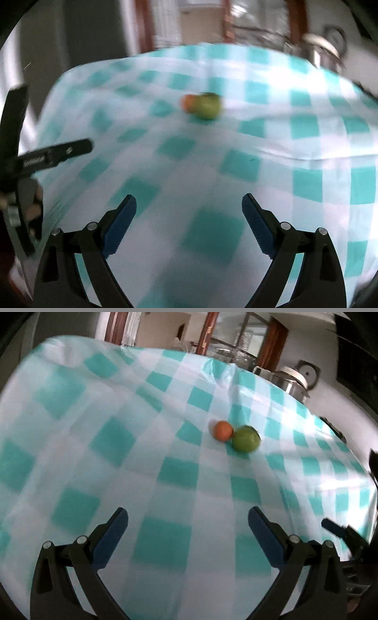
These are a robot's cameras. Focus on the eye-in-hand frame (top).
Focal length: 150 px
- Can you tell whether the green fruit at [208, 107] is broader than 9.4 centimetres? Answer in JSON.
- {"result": false}
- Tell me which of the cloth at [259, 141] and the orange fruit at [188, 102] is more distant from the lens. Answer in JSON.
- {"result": "orange fruit"}
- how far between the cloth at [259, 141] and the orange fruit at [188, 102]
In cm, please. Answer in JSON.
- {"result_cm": 18.7}
